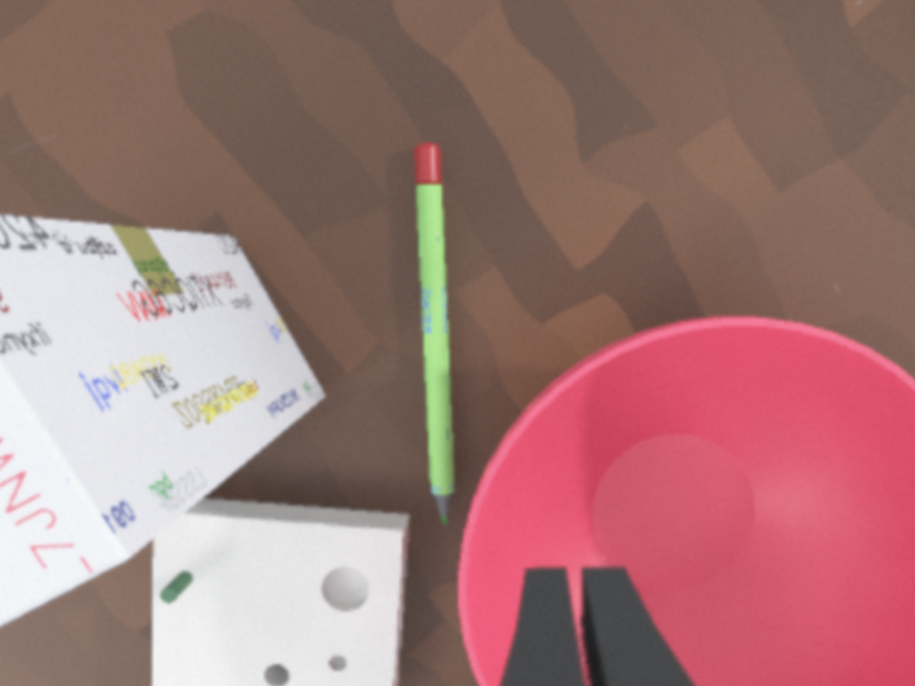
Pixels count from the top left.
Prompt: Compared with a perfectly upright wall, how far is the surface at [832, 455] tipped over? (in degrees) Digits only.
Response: 45

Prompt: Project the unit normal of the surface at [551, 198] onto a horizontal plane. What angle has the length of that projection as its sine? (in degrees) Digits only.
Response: 0

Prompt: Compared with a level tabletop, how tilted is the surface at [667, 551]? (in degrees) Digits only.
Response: 0

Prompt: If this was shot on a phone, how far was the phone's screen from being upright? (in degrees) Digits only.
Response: 84

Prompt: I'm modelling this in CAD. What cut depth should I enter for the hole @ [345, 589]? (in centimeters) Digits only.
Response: 0.6

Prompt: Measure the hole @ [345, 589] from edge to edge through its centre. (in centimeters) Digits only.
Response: 1.6

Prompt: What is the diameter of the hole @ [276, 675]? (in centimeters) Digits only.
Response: 0.9

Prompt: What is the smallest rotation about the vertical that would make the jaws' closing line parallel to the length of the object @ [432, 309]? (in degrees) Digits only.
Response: 89

